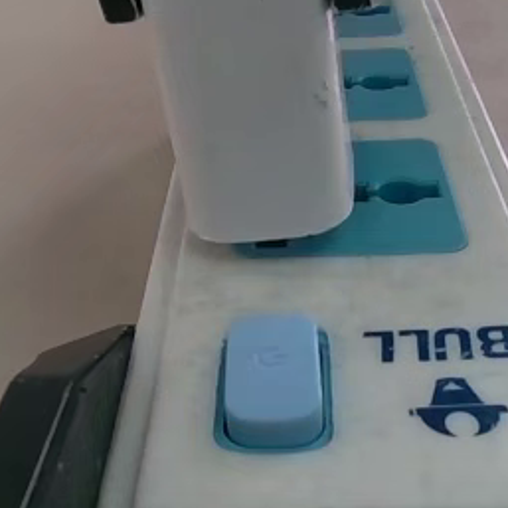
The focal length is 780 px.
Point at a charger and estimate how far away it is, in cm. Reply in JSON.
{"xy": [242, 32], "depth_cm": 8.8}
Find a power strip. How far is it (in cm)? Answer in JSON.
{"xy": [368, 408], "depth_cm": 8.6}
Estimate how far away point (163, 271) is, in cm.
11.3
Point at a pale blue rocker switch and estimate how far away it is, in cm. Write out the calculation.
Pixel: (273, 382)
Opposite edges: (218, 383), (329, 383)
Apparent span = 329 - 218 = 111 px
Real span: about 1.2 cm
Distance = focal length * real span / apparent span = 780 * 1.2 / 111 = 8.4 cm
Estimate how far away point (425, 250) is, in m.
0.109
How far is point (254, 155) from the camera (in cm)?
9.7
